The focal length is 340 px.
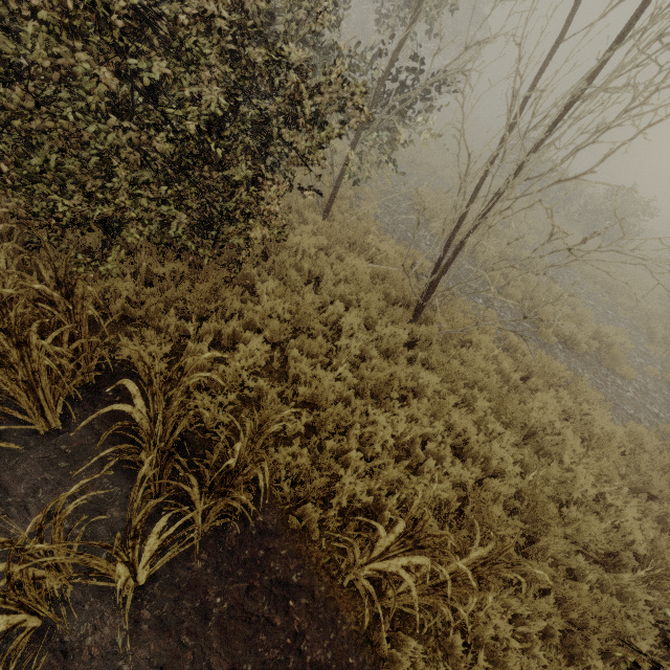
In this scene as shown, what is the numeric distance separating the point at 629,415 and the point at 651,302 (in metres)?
11.0

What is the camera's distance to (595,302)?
44.2 ft

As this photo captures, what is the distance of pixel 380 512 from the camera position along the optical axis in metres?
4.05

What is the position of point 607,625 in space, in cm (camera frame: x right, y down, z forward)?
(318, 339, 391)

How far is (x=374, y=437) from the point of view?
4426 mm

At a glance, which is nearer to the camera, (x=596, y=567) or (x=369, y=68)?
(x=596, y=567)

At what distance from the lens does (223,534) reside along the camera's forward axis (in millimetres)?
3395

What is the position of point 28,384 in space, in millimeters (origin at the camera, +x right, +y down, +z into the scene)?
(-2685, 436, 2938)

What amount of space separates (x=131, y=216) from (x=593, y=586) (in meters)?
7.35

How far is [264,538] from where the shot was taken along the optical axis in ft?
11.5

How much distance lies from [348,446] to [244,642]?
2127mm

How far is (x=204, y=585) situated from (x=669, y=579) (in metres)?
6.14

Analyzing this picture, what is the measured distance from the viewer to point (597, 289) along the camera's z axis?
14367 millimetres

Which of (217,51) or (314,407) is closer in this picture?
(217,51)

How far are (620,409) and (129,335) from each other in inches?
414

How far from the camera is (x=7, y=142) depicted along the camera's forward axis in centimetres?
324

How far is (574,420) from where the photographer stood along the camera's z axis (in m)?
6.75

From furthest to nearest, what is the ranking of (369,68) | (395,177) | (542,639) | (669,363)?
(395,177)
(669,363)
(369,68)
(542,639)

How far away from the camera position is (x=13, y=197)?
4031 millimetres

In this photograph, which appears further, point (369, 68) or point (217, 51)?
point (369, 68)

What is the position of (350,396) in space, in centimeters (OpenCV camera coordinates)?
(22, 91, 495)

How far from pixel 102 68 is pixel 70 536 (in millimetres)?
3802

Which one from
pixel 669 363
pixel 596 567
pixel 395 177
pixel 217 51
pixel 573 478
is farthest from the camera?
pixel 395 177
